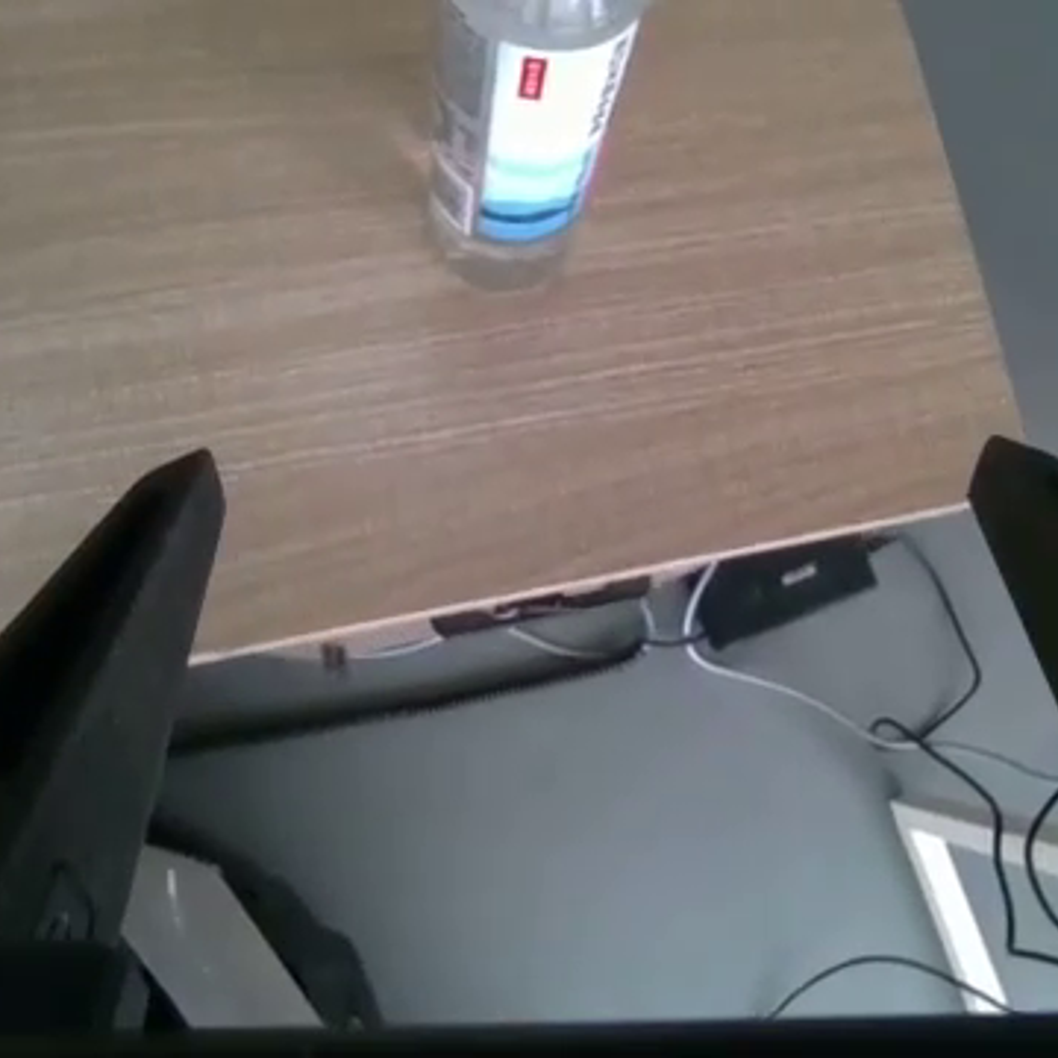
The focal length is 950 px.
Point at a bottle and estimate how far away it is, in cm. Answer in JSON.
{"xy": [530, 54], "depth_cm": 22.2}
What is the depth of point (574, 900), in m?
1.02
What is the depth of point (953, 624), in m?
1.12
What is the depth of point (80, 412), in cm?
33.2
